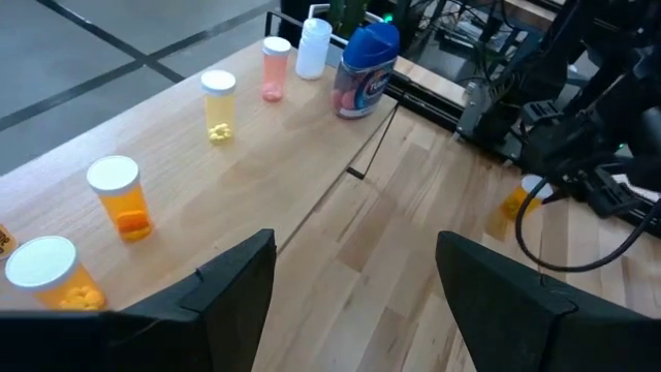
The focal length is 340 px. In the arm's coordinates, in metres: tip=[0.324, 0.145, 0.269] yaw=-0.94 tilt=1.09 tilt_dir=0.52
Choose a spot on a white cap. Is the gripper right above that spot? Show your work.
White cap: at (39, 268)
Going straight down, the gripper lands at: (303, 360)
Error right in the picture ≈ -0.135 m
Error up in the picture ≈ 0.015 m
Picture right, in the arm's axes = (cos(yaw), sin(yaw)) = (cos(-0.94), sin(-0.94)) = (0.590, -0.808)
Picture up, in the arm's axes = (-sin(yaw), cos(yaw)) = (0.808, 0.590)
Move = error right · picture right + error up · picture up = -0.135 · (0.590, -0.808) + 0.015 · (0.808, 0.590) = (-0.068, 0.118) m
Target = tip + move = (0.324, 0.145) + (-0.068, 0.118) = (0.256, 0.263) m
Distance to move = √((-0.068)² + 0.118²) = 0.136 m
Lined up (within 0.02 m)? 0.136 ≥ 0.02, so no
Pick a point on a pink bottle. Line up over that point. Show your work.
Pink bottle: at (276, 50)
Going straight down, the gripper lands at: (303, 360)
Error right in the picture ≈ -0.053 m
Error up in the picture ≈ 0.255 m
Picture right, in the arm's axes = (cos(yaw), sin(yaw)) = (cos(-0.94), sin(-0.94)) = (0.590, -0.808)
Picture up, in the arm's axes = (-sin(yaw), cos(yaw)) = (0.808, 0.590)
Move = error right · picture right + error up · picture up = -0.053 · (0.590, -0.808) + 0.255 · (0.808, 0.590) = (0.175, 0.193) m
Target = tip + move = (0.324, 0.145) + (0.175, 0.193) = (0.499, 0.338) m
Distance to move = √(0.175² + 0.193²) = 0.261 m
Lined up before moving (within 0.02 m)? 0.261 ≥ 0.02, so no
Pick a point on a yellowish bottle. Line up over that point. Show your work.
Yellowish bottle: at (219, 81)
Going straight down, the gripper lands at: (303, 360)
Error right in the picture ≈ -0.090 m
Error up in the picture ≈ 0.185 m
Picture right, in the arm's axes = (cos(yaw), sin(yaw)) = (cos(-0.94), sin(-0.94)) = (0.590, -0.808)
Picture up, in the arm's axes = (-sin(yaw), cos(yaw)) = (0.808, 0.590)
Move = error right · picture right + error up · picture up = -0.090 · (0.590, -0.808) + 0.185 · (0.808, 0.590) = (0.096, 0.182) m
Target = tip + move = (0.324, 0.145) + (0.096, 0.182) = (0.420, 0.327) m
Distance to move = √(0.096² + 0.182²) = 0.206 m
Lined up before moving (within 0.02 m)? 0.206 ≥ 0.02, so no
